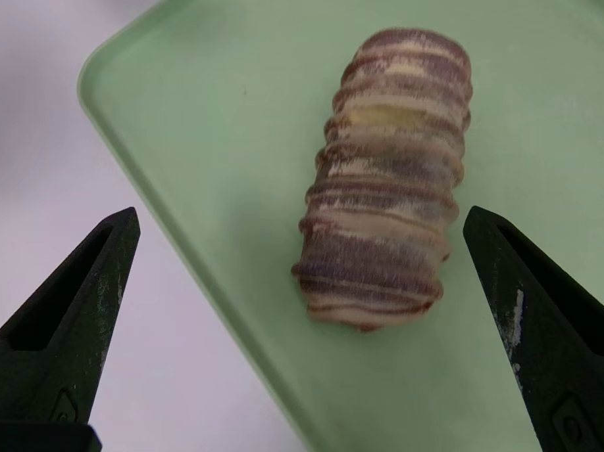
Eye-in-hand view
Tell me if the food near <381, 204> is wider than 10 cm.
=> nope
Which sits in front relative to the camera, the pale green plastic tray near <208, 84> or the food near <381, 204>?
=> the food
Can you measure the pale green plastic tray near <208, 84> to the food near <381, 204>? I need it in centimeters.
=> 14.8 cm
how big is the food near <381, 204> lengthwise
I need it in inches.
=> 5.8 in
